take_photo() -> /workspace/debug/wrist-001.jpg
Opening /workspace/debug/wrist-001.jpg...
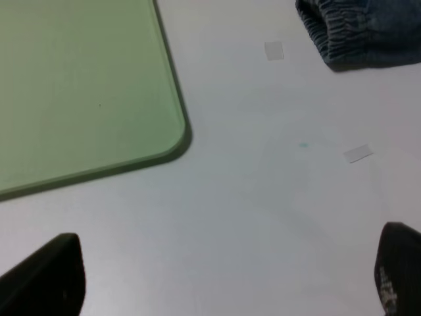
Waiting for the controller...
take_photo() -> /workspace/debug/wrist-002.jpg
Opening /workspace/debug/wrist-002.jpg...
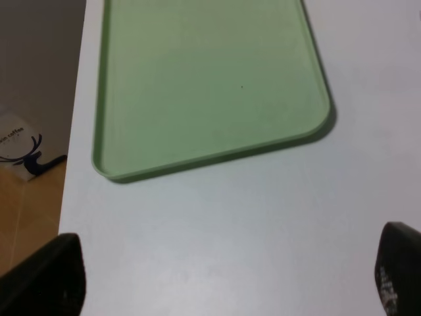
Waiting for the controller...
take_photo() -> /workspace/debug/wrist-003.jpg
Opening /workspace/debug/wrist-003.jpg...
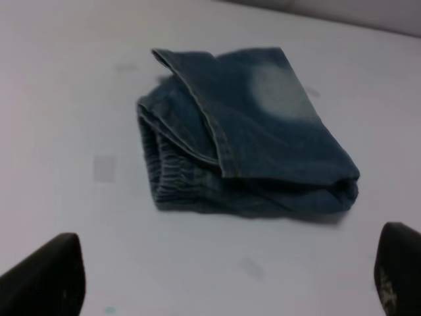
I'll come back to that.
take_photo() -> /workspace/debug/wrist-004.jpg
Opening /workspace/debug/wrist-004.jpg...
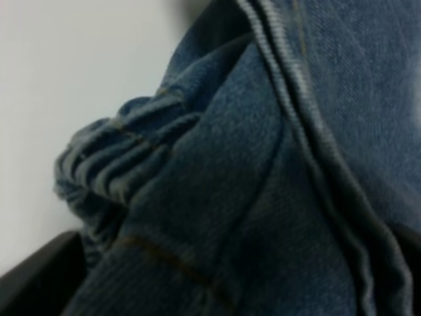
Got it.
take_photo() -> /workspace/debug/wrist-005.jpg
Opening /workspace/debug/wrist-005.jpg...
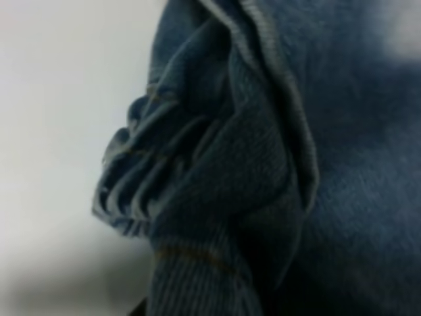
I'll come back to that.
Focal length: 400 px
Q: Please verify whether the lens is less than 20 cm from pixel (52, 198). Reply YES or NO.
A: YES.
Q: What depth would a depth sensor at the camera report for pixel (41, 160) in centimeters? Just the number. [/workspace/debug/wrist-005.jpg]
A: 16
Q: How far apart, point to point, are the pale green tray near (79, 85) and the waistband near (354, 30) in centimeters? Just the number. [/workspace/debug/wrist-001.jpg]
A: 23
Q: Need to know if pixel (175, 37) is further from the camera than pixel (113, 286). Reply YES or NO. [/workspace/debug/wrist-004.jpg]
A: YES.
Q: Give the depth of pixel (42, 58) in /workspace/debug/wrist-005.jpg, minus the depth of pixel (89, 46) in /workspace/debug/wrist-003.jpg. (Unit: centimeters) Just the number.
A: -28
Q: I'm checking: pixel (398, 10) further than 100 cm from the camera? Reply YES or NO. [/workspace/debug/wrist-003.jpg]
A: NO.
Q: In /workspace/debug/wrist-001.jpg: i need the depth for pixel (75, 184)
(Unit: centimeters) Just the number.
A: 30
